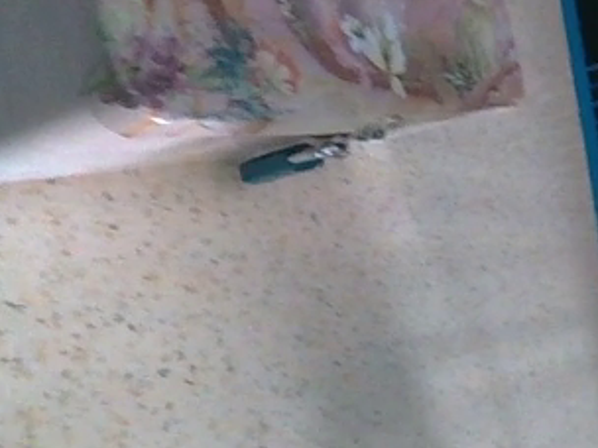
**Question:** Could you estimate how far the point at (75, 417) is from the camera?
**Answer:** 255 mm

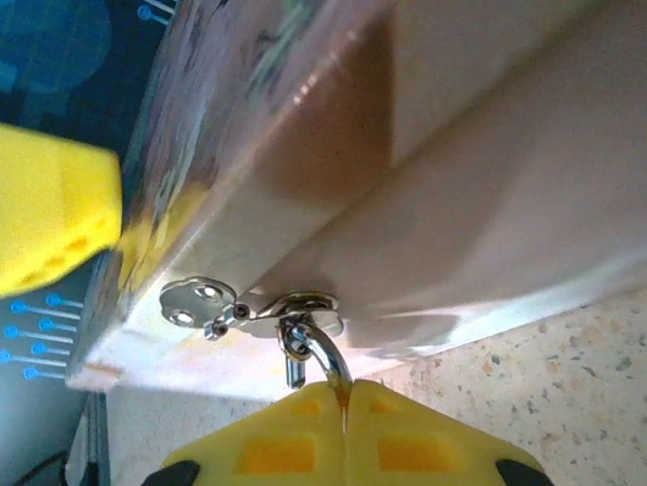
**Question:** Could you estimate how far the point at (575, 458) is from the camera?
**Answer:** 97 mm

